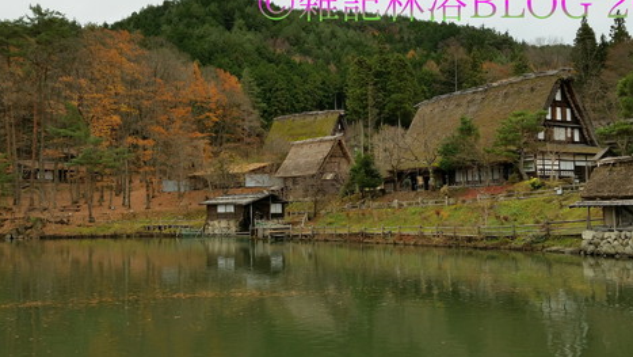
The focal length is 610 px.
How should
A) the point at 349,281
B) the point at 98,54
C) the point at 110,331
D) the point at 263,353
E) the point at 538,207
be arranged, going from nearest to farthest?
the point at 263,353 → the point at 110,331 → the point at 349,281 → the point at 538,207 → the point at 98,54

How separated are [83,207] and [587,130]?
128ft

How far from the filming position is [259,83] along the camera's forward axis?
226 feet

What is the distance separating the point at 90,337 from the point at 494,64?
61.4 m

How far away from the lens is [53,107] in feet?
157

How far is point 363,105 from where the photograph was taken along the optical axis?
5723 cm

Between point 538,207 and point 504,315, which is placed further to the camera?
point 538,207

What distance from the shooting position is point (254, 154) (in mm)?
59271

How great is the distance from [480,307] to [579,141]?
3073 centimetres

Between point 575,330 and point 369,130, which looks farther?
point 369,130

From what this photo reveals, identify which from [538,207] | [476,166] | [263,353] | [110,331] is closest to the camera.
[263,353]

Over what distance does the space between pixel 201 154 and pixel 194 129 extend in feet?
13.3

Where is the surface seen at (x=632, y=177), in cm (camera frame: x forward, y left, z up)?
(2518, -1327, 6)

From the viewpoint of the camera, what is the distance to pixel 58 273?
25.2 m

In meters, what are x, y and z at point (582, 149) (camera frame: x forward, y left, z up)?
(40.91, -18.12, 1.94)

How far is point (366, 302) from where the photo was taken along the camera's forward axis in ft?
58.0

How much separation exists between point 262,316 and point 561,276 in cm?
1134

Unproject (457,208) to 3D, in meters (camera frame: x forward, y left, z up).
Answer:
(34.92, -8.16, -1.72)

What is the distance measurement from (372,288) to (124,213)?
3126cm

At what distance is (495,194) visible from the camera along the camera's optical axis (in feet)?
117

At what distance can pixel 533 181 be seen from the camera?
3524 centimetres

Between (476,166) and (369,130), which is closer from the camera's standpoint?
(476,166)

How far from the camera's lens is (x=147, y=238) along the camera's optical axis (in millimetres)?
43302
